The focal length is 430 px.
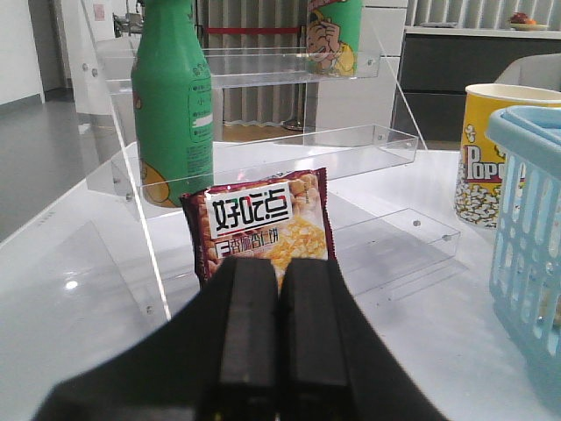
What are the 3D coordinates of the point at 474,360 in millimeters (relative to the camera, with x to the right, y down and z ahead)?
(161, 140, 360)

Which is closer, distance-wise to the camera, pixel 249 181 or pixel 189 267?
pixel 249 181

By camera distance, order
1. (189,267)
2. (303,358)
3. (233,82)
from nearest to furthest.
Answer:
1. (303,358)
2. (233,82)
3. (189,267)

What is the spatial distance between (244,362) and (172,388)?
0.047 feet

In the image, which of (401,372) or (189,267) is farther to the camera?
(189,267)

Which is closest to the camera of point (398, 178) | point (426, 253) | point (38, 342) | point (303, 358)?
point (303, 358)

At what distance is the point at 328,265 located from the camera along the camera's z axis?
0.369 ft

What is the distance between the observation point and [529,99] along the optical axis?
54.8 cm

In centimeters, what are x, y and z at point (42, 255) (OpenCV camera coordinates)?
(-26.8, 7.3, 48.7)

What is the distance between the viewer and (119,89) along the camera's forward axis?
1.329ft

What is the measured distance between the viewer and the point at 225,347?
3.03 inches

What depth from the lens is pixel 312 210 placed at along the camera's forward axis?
15.70 inches

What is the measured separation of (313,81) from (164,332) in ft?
1.522

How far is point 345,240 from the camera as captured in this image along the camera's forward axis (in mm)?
543

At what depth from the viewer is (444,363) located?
356mm

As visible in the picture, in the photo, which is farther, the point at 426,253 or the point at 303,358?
the point at 426,253

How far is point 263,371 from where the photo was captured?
0.239ft

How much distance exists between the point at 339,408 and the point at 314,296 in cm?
2.9

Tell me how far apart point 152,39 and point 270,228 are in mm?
180

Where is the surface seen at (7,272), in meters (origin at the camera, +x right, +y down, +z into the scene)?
(-0.288, 0.085, 0.456)

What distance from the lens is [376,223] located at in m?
0.591

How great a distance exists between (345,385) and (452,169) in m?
0.801

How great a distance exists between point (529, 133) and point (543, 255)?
9.4cm
